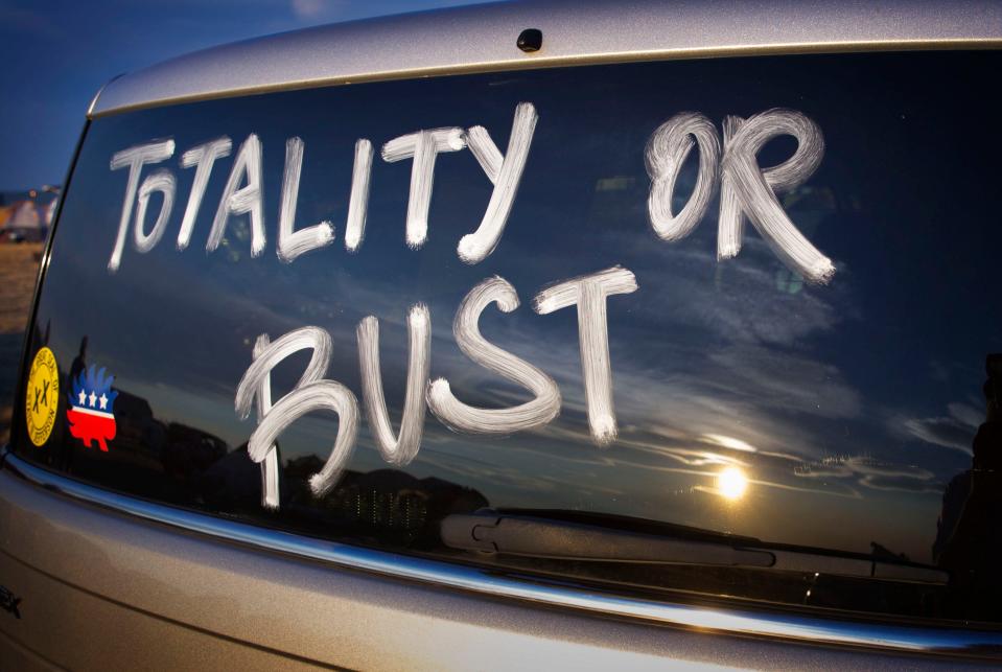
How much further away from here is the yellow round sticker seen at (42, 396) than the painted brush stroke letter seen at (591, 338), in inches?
About 11.8 inches
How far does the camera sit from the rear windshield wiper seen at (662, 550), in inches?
About 37.7 inches
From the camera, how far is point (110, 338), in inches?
About 48.2 inches
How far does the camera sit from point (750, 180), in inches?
About 38.3 inches
